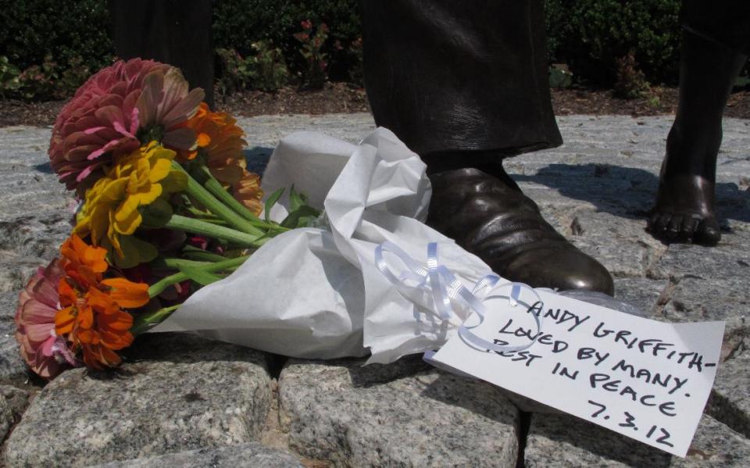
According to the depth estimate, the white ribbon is 1.00 m from the camera.
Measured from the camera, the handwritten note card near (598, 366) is 0.93 m away.
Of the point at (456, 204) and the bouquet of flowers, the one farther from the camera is the point at (456, 204).
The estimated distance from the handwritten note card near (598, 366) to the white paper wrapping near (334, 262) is 0.25 m.
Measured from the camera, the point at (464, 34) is 1.15 m away.
